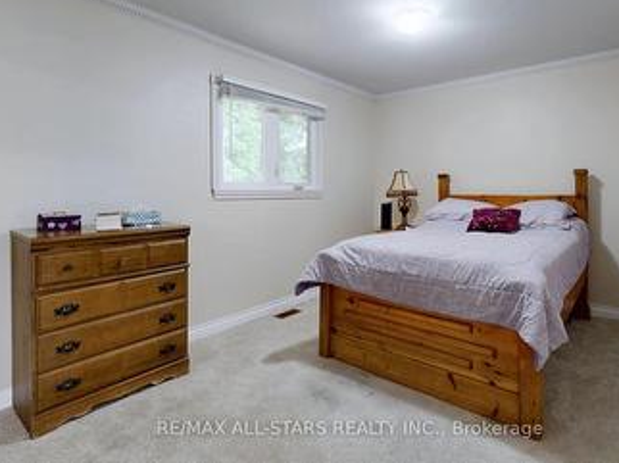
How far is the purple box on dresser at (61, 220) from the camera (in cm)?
202.1
